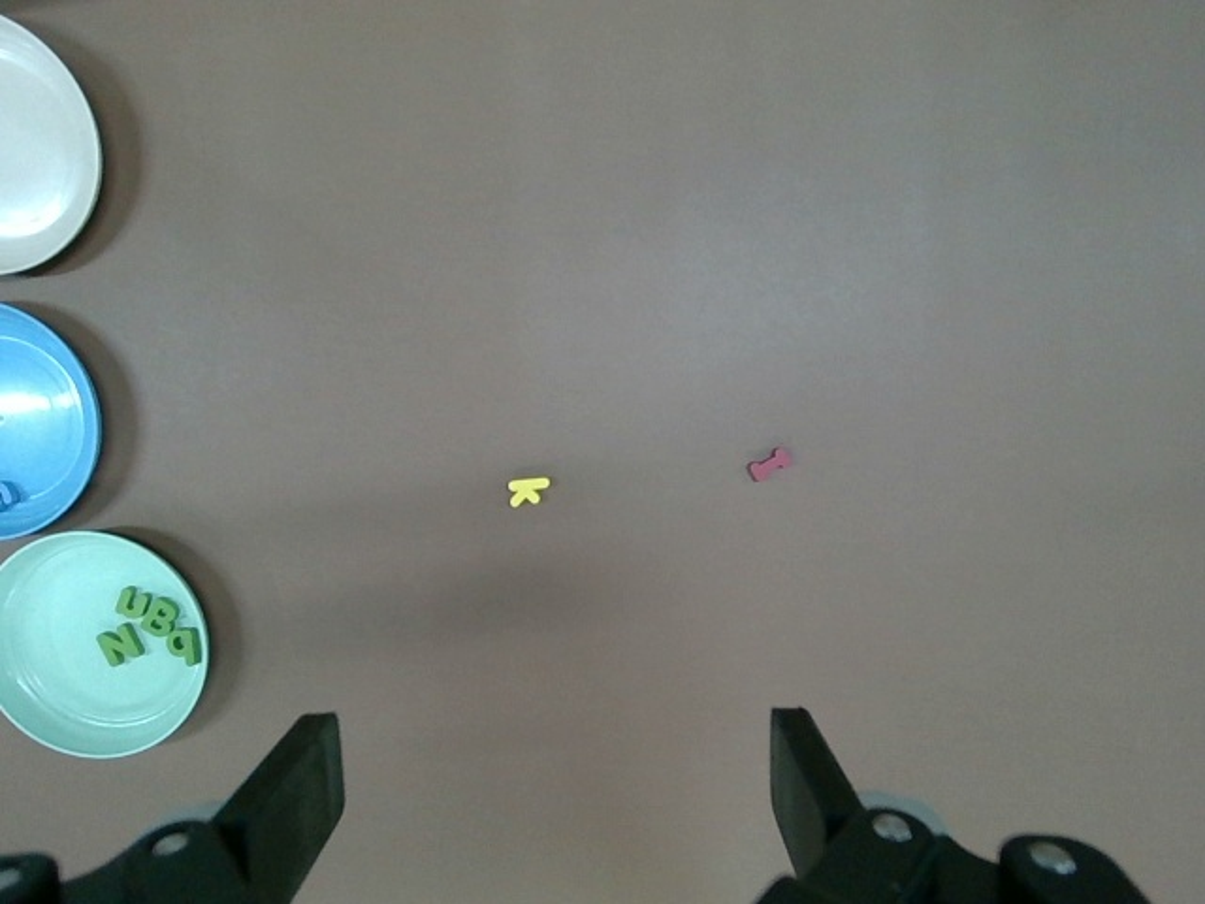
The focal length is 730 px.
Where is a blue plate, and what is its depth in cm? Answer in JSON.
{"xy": [48, 396], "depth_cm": 60.4}
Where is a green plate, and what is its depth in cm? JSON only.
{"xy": [81, 705], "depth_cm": 63.3}
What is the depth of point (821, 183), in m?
0.573
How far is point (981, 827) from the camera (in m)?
0.632
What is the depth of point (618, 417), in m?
0.599
